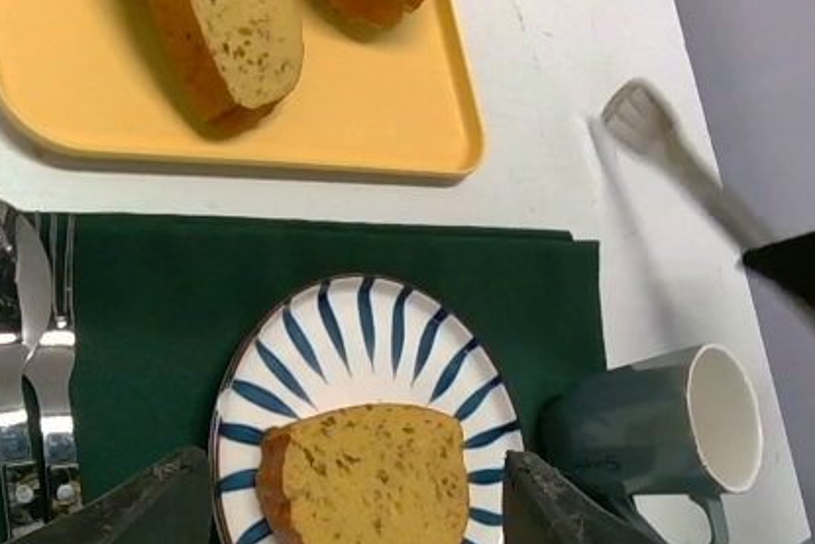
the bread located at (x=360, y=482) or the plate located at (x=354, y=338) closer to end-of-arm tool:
the bread
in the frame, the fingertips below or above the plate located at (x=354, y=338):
below
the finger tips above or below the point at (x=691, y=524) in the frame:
above
